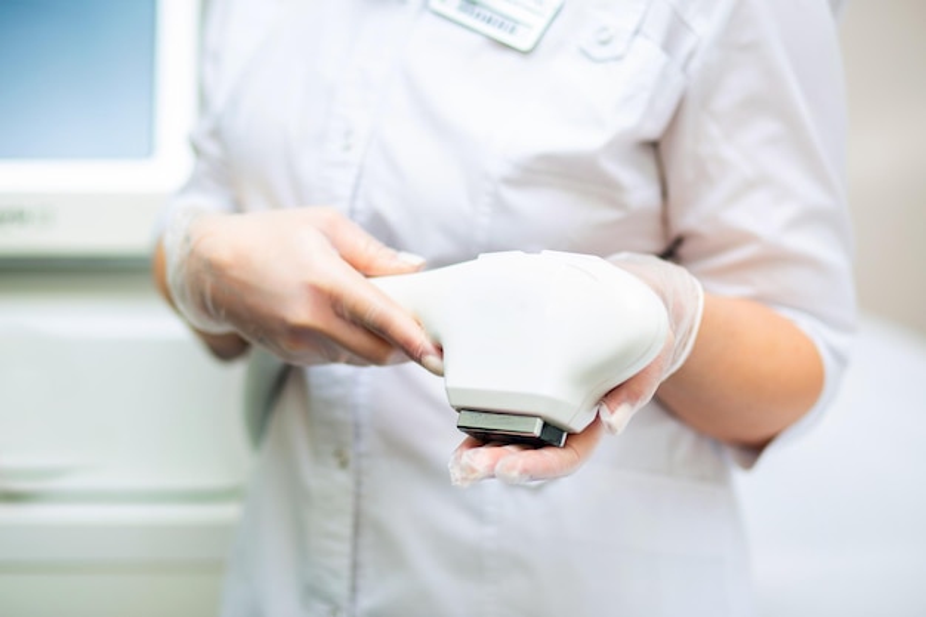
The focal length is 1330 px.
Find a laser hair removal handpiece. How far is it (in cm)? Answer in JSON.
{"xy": [534, 338], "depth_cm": 68.1}
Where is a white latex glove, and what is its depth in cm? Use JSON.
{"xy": [293, 284], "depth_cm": 83.2}
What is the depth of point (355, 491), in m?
0.93
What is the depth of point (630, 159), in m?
0.88
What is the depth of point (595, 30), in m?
0.87
